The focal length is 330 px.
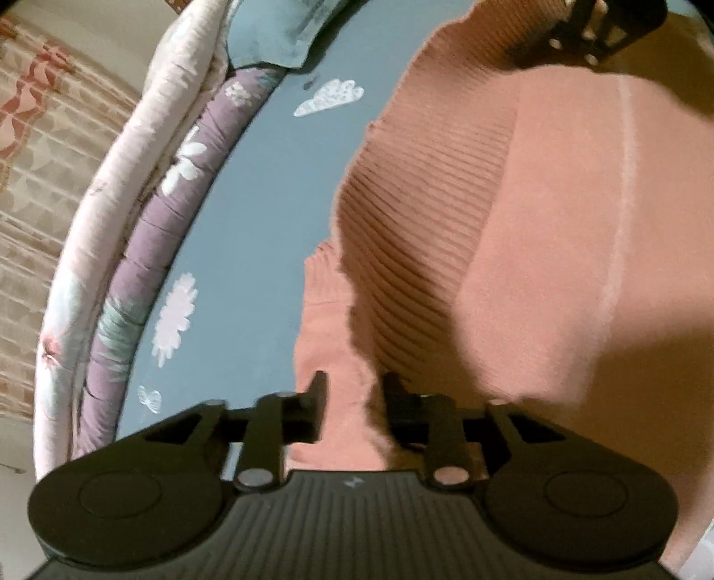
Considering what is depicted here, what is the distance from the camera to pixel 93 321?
0.503 m

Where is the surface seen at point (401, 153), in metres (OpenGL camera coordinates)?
(0.031, 0.092, -0.195)

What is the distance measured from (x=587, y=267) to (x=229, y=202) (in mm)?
471

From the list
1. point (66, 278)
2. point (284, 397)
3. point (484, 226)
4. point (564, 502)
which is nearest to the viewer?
point (564, 502)

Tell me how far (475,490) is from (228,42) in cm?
79.6

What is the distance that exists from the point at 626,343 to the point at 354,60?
0.478 m

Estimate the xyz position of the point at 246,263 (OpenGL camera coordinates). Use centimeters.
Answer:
(-12.0, 4.1, -36.3)

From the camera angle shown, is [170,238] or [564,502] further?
[170,238]

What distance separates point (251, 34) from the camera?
0.479 meters

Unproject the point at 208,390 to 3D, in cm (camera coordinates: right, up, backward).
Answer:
(-15.6, -9.9, -33.0)

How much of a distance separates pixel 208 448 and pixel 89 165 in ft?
7.222

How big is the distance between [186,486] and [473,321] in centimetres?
15.1

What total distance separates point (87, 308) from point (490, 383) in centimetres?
66.3

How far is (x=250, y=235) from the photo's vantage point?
0.380 meters

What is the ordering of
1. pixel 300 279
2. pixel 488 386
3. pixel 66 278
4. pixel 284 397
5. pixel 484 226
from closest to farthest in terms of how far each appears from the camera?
pixel 284 397 → pixel 488 386 → pixel 484 226 → pixel 300 279 → pixel 66 278

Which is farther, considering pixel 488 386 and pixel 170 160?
pixel 170 160

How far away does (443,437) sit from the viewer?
78 mm

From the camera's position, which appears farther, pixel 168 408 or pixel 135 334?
pixel 135 334

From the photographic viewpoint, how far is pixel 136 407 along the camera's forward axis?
1.556 feet

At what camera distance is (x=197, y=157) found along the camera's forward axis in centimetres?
54.2

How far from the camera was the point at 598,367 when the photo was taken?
11.0cm

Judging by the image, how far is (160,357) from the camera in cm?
45.1

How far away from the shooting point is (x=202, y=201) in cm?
56.3
